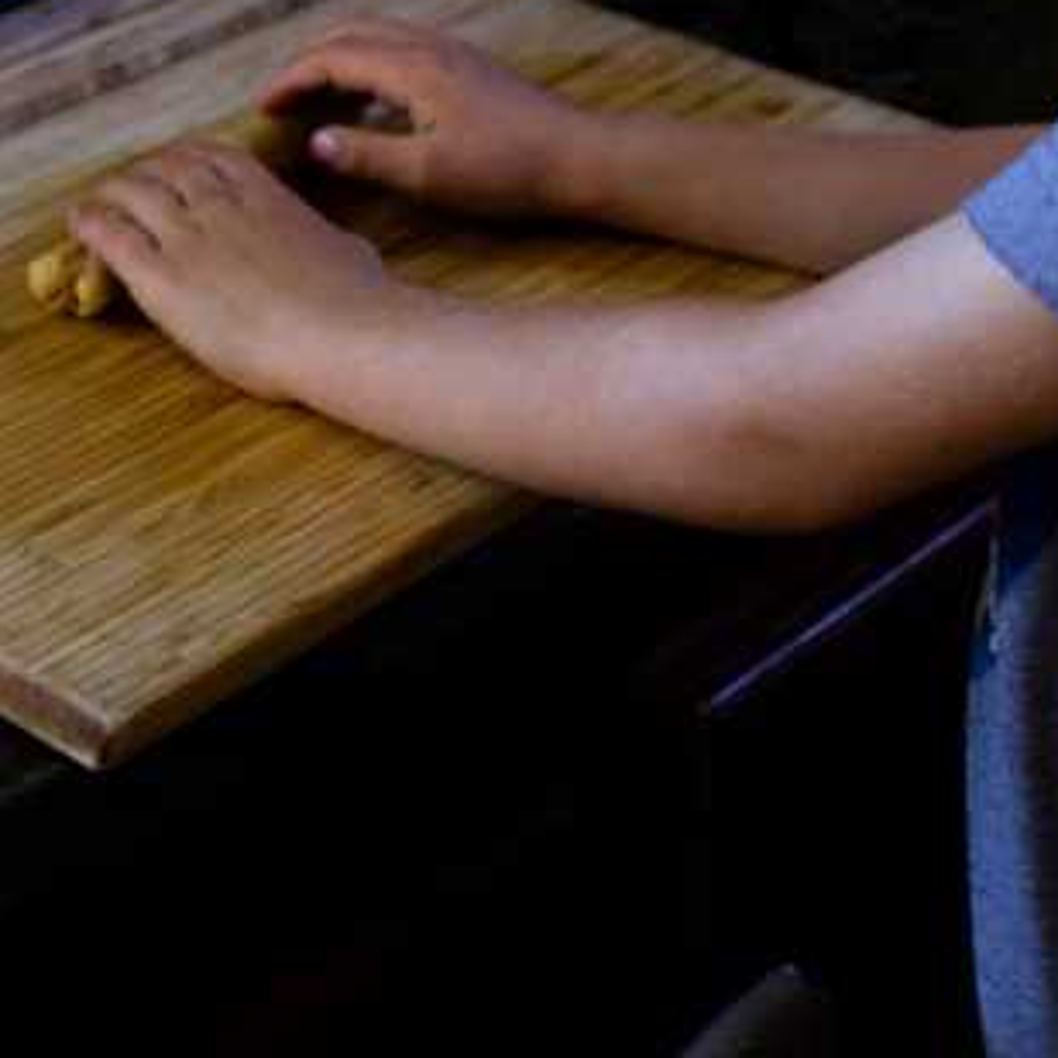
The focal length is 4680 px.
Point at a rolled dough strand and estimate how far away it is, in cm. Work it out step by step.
Location: (259, 139)
Opposite edges: (32, 297), (379, 104)
Apparent span = sqrt((379 - 32)^2 + (297 - 104)^2) = 397 px
True span: about 12.7 cm
Distance from the camera = focal length * true span / apparent span = 4680 * 12.7 / 397 = 149.7 cm
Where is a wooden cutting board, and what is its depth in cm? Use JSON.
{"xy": [66, 424], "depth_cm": 143.7}
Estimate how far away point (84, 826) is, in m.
1.311
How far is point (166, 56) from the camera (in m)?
1.655
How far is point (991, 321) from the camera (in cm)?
130.9
